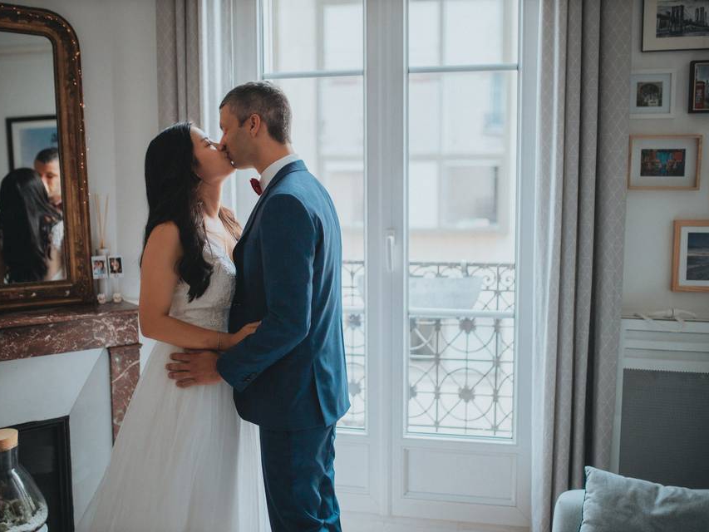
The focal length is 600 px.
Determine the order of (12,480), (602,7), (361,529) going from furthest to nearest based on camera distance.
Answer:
(361,529) → (602,7) → (12,480)

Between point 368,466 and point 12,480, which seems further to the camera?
point 368,466

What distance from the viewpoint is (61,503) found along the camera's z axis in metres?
2.46

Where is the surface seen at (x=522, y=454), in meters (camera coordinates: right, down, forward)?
(0.73, 0.82, 2.60)

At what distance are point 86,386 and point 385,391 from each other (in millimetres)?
1269

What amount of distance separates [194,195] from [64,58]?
1244 millimetres

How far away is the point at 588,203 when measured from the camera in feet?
7.40

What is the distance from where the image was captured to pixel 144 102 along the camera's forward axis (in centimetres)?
262

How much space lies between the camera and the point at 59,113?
8.08 feet

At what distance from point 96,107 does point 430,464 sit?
2.15 m

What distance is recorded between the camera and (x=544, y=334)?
2354mm

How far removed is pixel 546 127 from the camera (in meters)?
2.27

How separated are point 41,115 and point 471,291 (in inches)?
76.6

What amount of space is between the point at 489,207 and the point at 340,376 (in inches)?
45.7

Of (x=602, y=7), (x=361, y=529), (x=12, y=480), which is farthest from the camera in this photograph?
(x=361, y=529)

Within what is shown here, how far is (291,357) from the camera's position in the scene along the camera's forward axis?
167 centimetres

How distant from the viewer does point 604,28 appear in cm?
222

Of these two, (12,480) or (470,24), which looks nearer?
(12,480)

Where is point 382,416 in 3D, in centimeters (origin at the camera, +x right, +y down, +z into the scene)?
(13, 67, 267)

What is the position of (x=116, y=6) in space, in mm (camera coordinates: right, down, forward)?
(-1029, -1124, 2572)

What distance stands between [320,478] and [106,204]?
158cm

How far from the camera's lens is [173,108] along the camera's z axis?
2.53 m
